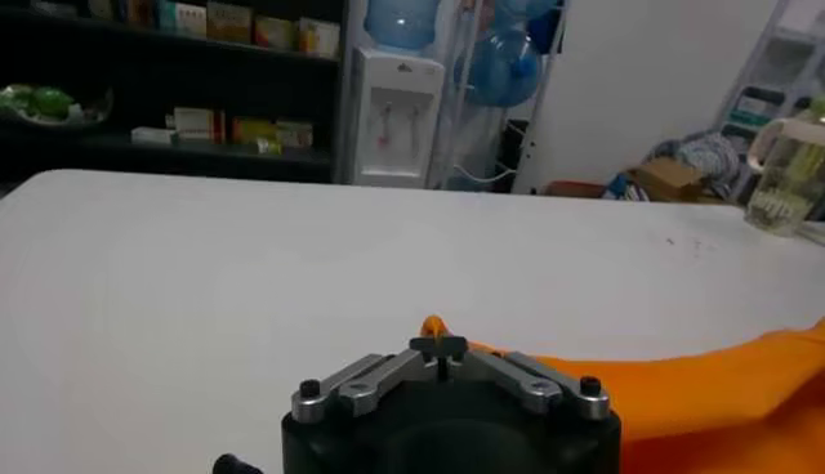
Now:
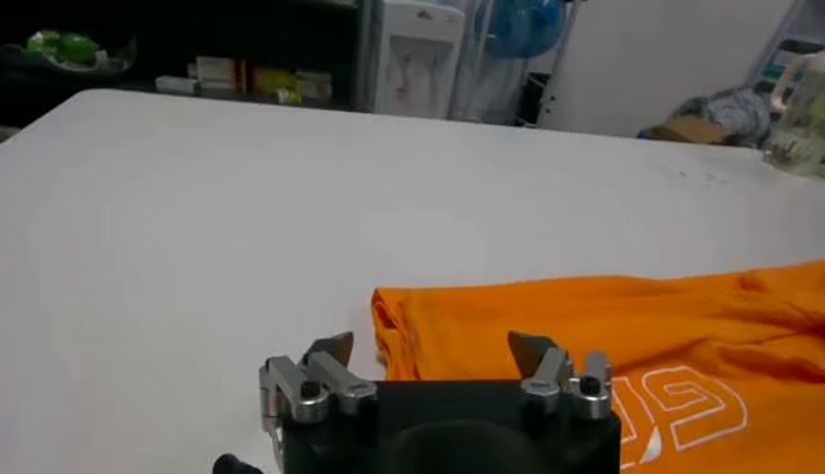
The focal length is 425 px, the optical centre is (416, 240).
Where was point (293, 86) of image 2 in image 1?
[273, 136]
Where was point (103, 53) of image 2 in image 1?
[77, 106]
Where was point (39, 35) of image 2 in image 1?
[9, 89]
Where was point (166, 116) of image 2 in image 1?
[131, 199]
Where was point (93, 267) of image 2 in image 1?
[20, 417]
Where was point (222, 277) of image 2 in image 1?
[178, 419]
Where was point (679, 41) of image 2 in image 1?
[650, 89]
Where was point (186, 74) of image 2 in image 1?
[164, 124]
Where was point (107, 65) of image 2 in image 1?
[81, 117]
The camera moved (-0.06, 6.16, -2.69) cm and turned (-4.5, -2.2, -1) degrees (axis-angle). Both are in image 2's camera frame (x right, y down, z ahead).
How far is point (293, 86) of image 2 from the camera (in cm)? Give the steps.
Same point in image 1: (273, 136)
Lens distortion: small
Corrected for the turn = (273, 136) rotated by (4.5, 2.2, 1) degrees = (290, 99)
Shift in y = 99 - 86 = 13 px
Pixels from centre = 99 - 240 = -141 px
Depth = (focal length * move down - pixels from centre * move ahead) / shift = (425 * 6.16 - (-141) * (-2.69)) / 13 = (2618 - 379.29) / 13 = 2238.71 / 13 = 172.2 cm
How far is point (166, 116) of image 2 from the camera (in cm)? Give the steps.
Same point in image 1: (131, 199)
Lens distortion: small
Corrected for the turn = (131, 199) rotated by (4.5, 2.2, 1) degrees = (152, 162)
Shift in y = 162 - 116 = 46 px
Pixels from centre = 162 - 240 = -78 px
Depth = (focal length * move down - pixels from centre * move ahead) / shift = (425 * 6.16 - (-78) * (-2.69)) / 46 = (2618 - 209.82) / 46 = 2408.18 / 46 = 52.4 cm
